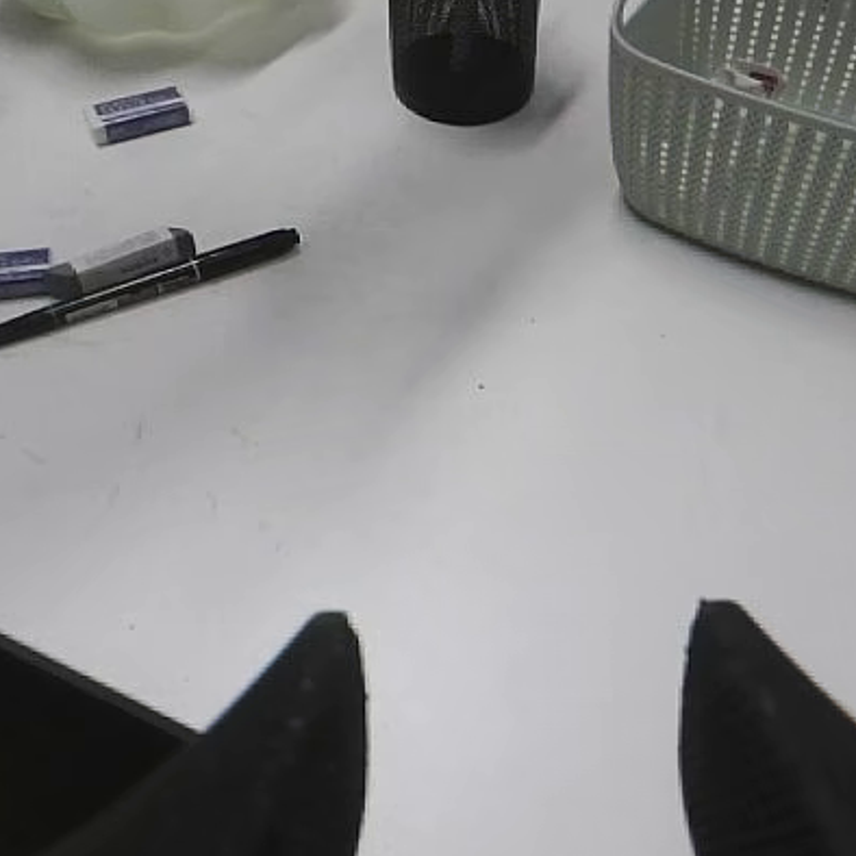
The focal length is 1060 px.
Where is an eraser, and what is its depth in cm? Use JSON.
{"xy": [124, 118], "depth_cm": 53.4}
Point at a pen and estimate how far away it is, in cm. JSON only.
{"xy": [240, 257], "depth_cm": 48.3}
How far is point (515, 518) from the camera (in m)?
0.406
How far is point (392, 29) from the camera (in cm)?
55.4
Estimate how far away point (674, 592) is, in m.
0.388
